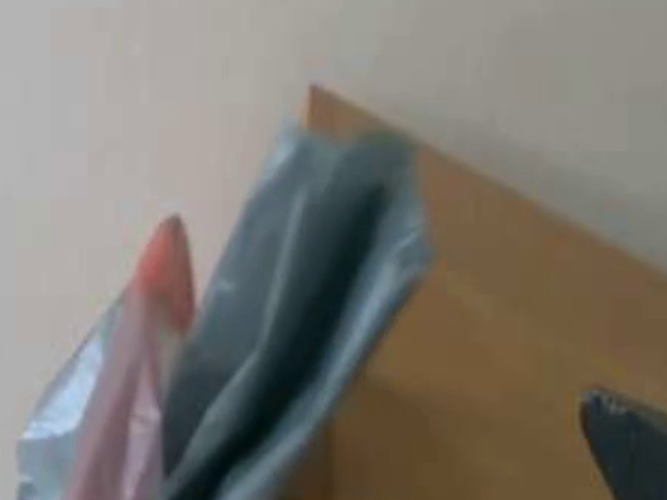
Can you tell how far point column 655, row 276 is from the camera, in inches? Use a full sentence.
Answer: From the viewpoint of this photo, point column 655, row 276 is 19.7 in away.
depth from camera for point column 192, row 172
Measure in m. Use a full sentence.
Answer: From where the picture was taken, point column 192, row 172 is about 0.492 m away.
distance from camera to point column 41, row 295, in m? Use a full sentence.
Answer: The distance from the camera to point column 41, row 295 is 0.517 m.
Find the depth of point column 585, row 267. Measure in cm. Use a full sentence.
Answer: Point column 585, row 267 is at a depth of 45.0 cm.
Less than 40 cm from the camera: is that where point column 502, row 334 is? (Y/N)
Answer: Y
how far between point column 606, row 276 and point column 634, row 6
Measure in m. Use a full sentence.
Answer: The 3D distance between point column 606, row 276 and point column 634, row 6 comes to 0.124 m.
